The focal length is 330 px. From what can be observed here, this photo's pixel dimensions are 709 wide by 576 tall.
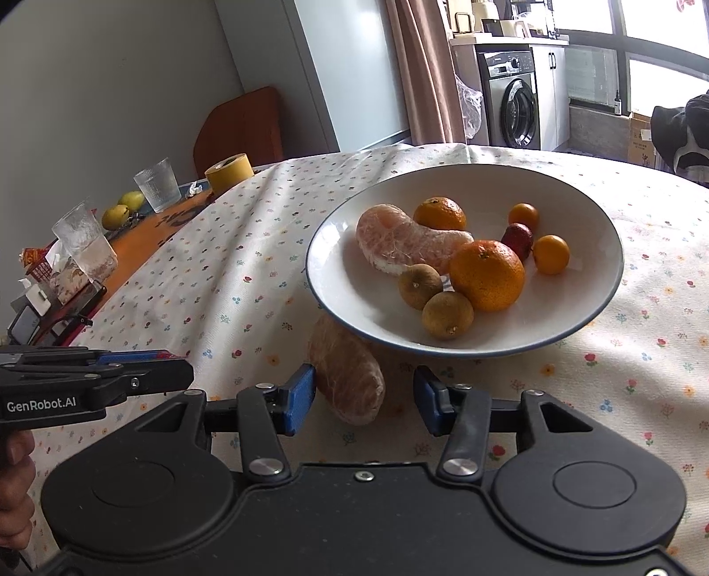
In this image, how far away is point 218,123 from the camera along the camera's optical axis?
42.64 inches

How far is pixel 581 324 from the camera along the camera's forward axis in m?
0.123

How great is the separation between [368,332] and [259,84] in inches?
49.11

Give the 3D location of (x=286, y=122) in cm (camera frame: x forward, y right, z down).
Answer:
(105.0, -27.7, -60.8)

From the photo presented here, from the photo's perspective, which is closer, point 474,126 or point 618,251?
point 618,251

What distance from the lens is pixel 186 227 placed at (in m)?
0.416

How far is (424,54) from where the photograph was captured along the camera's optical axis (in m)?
0.931

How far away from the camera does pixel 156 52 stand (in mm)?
835

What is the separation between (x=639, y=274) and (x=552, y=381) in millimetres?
123

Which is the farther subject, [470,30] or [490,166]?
[470,30]

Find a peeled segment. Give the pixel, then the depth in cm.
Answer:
(348, 377), 14.4 cm

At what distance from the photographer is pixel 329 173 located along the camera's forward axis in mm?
452

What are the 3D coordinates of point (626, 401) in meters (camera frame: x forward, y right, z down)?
(0.123, 0.135, 0.056)

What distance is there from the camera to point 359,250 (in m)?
0.245

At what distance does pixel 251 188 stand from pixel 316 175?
0.106m

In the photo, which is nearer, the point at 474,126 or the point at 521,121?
the point at 474,126

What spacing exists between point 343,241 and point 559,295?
0.508ft

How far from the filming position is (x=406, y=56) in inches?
37.20
